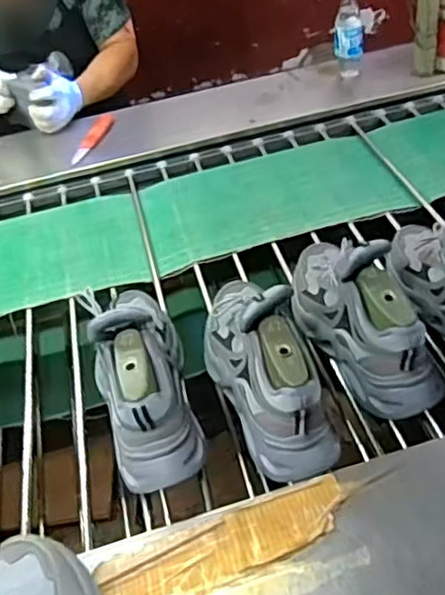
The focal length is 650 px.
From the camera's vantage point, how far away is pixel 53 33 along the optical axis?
1.540 m

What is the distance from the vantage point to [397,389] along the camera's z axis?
2.568 feet

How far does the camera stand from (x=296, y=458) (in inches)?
29.66

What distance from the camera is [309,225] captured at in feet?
3.707

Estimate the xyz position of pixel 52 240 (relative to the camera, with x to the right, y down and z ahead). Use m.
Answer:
(-0.309, -0.104, 1.188)

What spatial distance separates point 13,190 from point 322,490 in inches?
36.78

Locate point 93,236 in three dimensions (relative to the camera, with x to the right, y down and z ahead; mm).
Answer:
(-236, -112, 1189)

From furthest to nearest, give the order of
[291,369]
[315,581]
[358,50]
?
[358,50]
[291,369]
[315,581]

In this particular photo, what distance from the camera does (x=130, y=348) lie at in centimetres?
77.6

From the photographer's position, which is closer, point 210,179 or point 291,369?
point 291,369

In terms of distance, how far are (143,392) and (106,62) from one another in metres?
1.065

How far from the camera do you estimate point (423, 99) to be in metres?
1.428

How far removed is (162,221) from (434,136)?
593mm

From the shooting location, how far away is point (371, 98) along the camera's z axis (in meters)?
1.487

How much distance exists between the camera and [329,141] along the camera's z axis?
1.337m

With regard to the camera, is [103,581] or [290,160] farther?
[290,160]

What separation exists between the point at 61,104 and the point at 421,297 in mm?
901

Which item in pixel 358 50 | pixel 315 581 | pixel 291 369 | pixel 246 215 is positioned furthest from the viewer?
pixel 358 50

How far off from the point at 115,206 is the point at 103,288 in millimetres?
248

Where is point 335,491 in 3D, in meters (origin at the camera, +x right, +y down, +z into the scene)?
(0.121, 0.207, 0.708)

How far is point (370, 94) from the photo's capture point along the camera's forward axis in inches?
58.28

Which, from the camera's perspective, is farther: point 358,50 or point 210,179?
point 358,50

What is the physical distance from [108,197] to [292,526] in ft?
2.594
